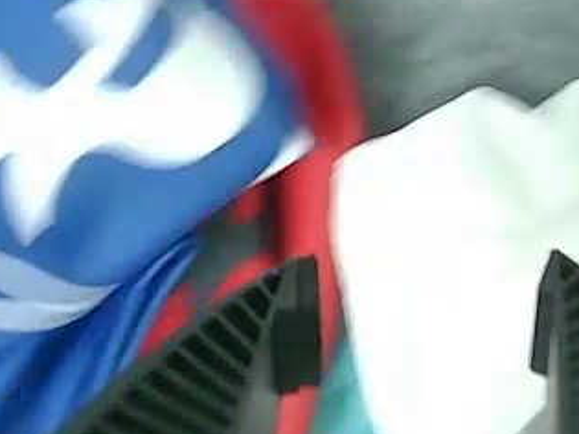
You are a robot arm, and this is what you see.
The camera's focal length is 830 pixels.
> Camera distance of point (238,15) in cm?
about 20.0 centimeters
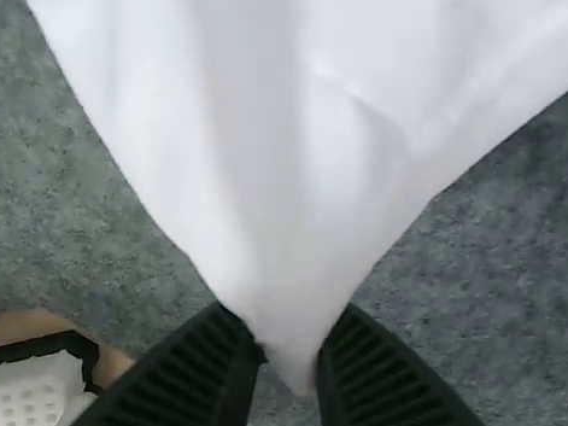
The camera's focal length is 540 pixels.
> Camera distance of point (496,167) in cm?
about 16.7 centimeters
